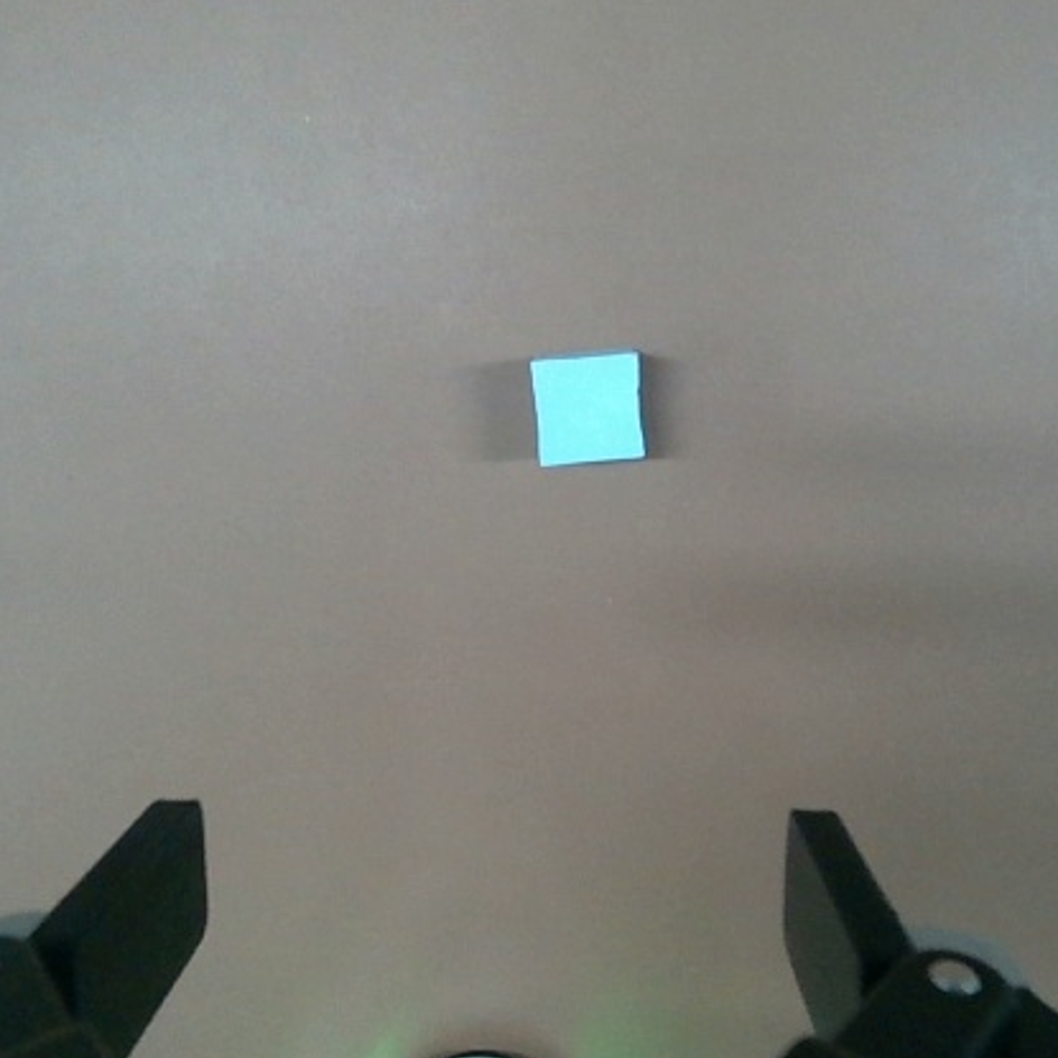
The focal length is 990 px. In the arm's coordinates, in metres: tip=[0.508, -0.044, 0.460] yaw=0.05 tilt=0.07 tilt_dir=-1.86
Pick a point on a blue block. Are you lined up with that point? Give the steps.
Blue block: pixel (587, 398)
Where the gripper would land: (559, 481)
Error right in the picture ≈ 0.019 m
Error up in the picture ≈ 0.054 m
Picture right, in the arm's axes = (cos(yaw), sin(yaw)) = (cos(0.05), sin(0.05)) = (0.999, 0.050)
Picture up, in the arm's axes = (-sin(yaw), cos(yaw)) = (-0.050, 0.999)
Move = error right × picture right + error up × picture up = 0.019 × (0.999, 0.050) + 0.054 × (-0.050, 0.999) = (0.016, 0.055) m
Target = tip + move = (0.508, -0.044) + (0.016, 0.055) = (0.524, 0.011) m
Distance to move = √(0.016² + 0.055²) = 0.057 m
Lined up (within 0.02 m)? 0.057 ≥ 0.02, so no
